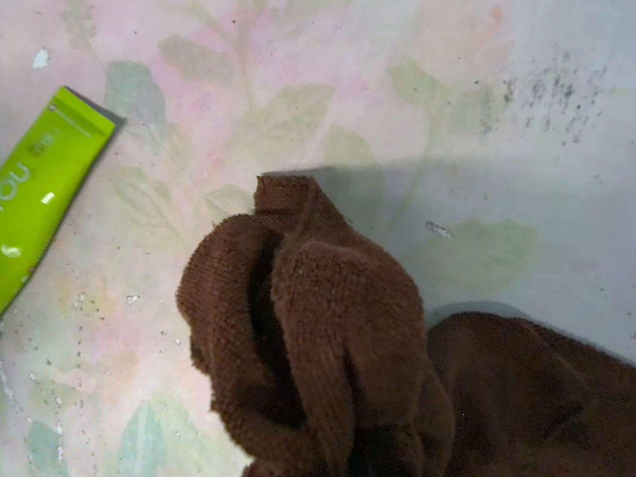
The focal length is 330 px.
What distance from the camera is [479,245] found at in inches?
5.65

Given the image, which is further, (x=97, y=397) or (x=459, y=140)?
(x=97, y=397)

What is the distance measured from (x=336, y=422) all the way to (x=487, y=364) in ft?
0.300

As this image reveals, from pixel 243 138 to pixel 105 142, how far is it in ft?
0.249

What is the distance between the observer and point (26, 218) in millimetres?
164

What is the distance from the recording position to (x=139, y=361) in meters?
0.167

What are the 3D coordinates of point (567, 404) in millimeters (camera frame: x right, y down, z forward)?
(91, 56, 124)

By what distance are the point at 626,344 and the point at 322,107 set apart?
0.154 metres

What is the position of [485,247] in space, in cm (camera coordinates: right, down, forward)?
(7.1, 0.3, 14.3)

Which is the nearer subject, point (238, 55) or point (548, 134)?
point (548, 134)

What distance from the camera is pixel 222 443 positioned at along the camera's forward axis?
0.158 metres

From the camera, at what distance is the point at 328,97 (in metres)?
0.157

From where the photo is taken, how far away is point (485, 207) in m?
0.144

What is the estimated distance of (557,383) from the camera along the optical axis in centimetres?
12.6

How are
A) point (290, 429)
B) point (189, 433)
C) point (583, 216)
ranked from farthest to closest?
point (189, 433) → point (583, 216) → point (290, 429)

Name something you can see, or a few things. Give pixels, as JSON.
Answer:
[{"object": "bunched brown cloth", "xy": [323, 311]}]

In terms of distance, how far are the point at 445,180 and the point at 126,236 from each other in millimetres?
159

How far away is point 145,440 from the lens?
0.540ft
